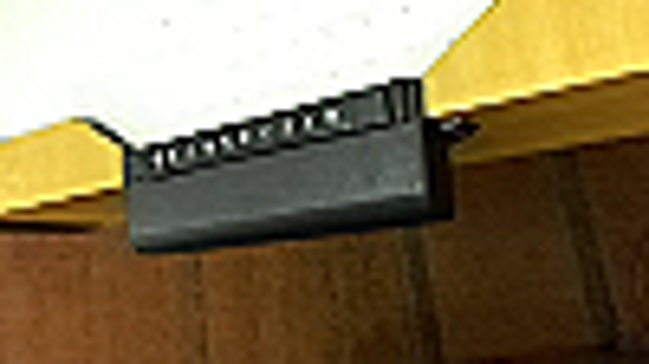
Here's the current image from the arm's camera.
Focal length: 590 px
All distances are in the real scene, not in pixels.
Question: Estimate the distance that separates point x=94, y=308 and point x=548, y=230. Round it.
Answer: 127 cm

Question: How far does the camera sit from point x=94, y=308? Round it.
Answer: 172 cm

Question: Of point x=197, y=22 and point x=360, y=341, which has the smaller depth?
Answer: point x=197, y=22

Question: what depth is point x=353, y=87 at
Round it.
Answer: 35 cm

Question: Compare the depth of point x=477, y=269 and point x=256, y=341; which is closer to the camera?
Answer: point x=477, y=269

